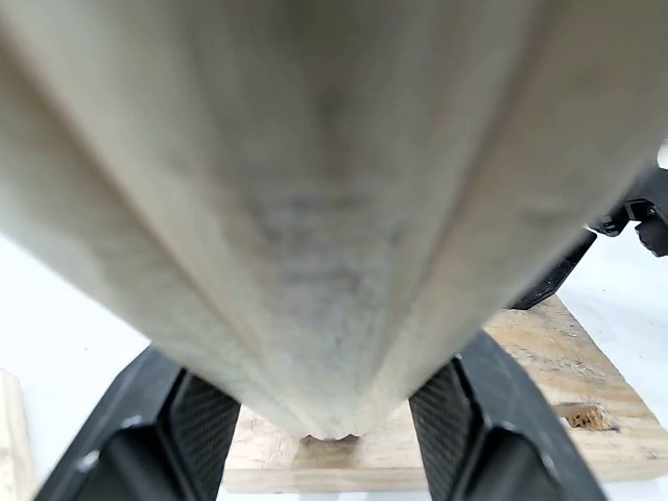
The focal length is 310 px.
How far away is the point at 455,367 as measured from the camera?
61 mm

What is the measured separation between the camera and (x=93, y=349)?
0.196 m

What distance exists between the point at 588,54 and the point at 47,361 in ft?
0.851

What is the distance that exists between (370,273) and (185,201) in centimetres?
2.3

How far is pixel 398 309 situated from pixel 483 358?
0.026 meters

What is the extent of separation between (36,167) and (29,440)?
199 mm

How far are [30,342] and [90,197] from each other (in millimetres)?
231

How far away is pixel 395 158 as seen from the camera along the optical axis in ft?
0.104

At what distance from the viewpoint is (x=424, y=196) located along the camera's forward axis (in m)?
0.035

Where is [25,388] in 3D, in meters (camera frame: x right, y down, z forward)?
(-0.171, 0.068, 0.173)

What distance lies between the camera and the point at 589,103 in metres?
0.029

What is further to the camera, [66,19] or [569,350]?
[569,350]

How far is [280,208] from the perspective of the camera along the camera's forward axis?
1.35 inches

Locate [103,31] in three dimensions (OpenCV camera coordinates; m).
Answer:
(-0.019, -0.019, 0.026)

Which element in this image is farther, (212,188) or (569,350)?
(569,350)

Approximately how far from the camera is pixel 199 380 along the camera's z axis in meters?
0.064

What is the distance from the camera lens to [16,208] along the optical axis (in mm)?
34

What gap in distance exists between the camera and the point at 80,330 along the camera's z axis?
0.668ft

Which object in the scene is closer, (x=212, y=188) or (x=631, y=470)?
(x=212, y=188)

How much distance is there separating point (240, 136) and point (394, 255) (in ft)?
0.072

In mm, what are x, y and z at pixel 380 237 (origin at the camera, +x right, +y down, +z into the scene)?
(6, -4, 38)
